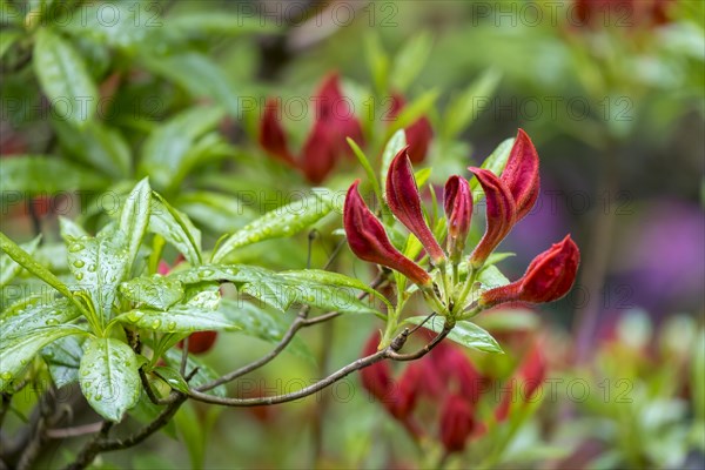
Q1. I'd like the distance from the camera to the azalea flower bud cluster located at (458, 221). Tell me briefly.
A1. Depth: 0.476 m.

Q2. Please identify which of the green leaf located at (277, 288) and point (187, 131) is nearest the camera. Tell me briefly.
A2. The green leaf located at (277, 288) is the nearer one.

Q3. What's the camera's distance to the twig located at (330, 377)? Tell me briefly.
A3. It's 0.480 m away.

